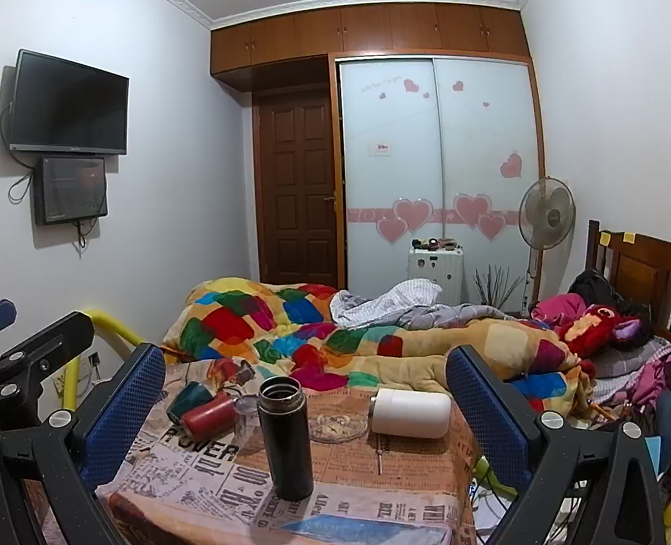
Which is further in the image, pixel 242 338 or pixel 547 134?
pixel 547 134

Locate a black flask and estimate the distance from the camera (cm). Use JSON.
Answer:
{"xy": [286, 438], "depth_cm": 38.4}

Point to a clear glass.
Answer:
(246, 419)

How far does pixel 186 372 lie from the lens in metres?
0.936

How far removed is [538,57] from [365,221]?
1.874 meters

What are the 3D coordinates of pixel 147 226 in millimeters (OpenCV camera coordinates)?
(-1113, -264, 1753)

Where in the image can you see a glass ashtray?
(337,427)

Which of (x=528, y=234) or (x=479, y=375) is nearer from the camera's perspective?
(x=479, y=375)

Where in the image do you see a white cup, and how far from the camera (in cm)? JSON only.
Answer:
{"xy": [410, 413], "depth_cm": 52.4}

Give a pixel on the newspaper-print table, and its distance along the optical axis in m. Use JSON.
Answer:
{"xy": [366, 492], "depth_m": 0.437}

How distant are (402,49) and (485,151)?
95.9 centimetres

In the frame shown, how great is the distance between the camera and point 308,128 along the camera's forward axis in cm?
290.2

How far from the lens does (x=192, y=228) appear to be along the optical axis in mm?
2265

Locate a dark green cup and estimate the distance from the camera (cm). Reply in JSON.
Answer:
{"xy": [187, 396], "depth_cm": 58.0}

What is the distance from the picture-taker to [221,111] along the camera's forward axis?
255.0 centimetres

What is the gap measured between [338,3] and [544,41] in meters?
1.555

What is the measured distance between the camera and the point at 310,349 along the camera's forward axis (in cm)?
101.9

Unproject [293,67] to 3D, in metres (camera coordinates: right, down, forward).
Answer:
(-0.309, -1.652, 2.331)

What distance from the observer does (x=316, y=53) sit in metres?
2.125

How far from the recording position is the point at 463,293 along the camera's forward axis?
7.703 feet

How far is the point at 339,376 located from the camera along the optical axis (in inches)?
36.47

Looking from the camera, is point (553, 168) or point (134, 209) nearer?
point (134, 209)

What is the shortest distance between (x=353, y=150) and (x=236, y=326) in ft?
5.567
